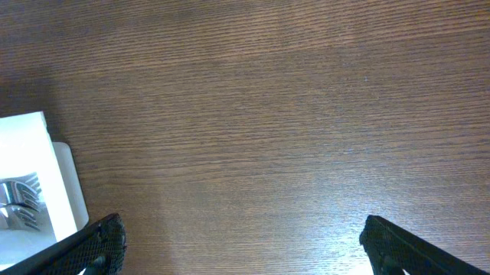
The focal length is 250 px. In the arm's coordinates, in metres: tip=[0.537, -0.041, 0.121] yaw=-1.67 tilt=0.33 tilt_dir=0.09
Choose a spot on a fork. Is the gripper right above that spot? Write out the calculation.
Fork: at (17, 217)
Where the gripper would land: (252, 160)
Gap right in the image ≈ -0.221 m
Gap up in the image ≈ -0.058 m
Image right, in the arm's axes = (cos(yaw), sin(yaw)) = (cos(-1.67), sin(-1.67)) = (-0.099, -0.995)
Image up, in the arm's axes = (-sin(yaw), cos(yaw)) = (0.995, -0.099)
Move = gap right × image right + gap up × image up = -0.221 × (-0.099, -0.995) + (-0.058) × (0.995, -0.099) = (-0.036, 0.226) m
Target = tip + move = (0.537, -0.041) + (-0.036, 0.226) = (0.501, 0.185) m
Length of the move = √((-0.036)² + 0.226²) = 0.229 m
Lined up (within 0.02 m)? 0.229 ≥ 0.02, so no
